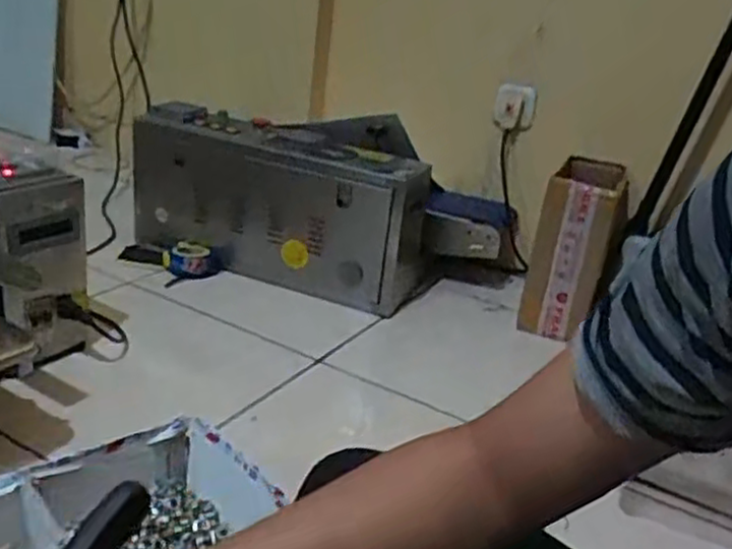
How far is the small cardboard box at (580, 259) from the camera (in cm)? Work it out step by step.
Opposite edges: (597, 159), (554, 340)
True size ≈ 33.1 cm
Size in pixels = √((597 - 554)² + (340 - 159)²) = 186 px
Focal length ≈ 750 px
Distance = focal length × true size / size in pixels = 750 × 33.1 / 186 = 133.5 cm
